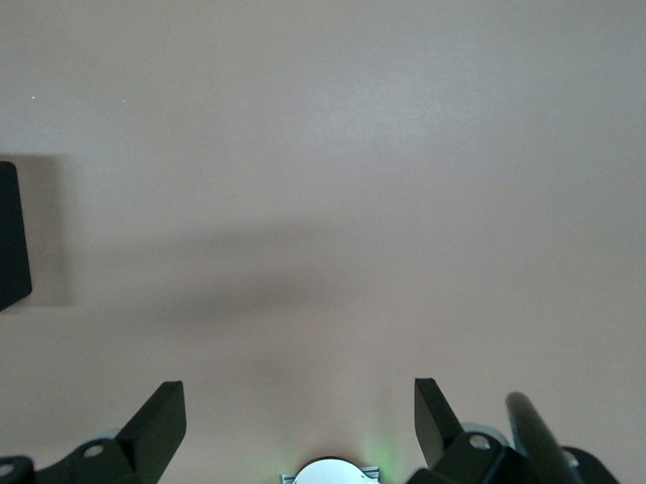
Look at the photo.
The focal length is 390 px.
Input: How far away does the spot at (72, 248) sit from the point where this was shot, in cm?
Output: Roughly 64.0 centimeters from the viewpoint.
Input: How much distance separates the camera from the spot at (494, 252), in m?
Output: Somewhere near 0.636 meters.
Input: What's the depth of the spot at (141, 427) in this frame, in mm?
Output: 116 millimeters, roughly.
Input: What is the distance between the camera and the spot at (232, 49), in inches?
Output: Estimated at 22.7 inches.
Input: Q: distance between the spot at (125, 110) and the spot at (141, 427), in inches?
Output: Around 23.6 inches.
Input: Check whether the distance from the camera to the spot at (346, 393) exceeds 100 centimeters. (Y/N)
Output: N
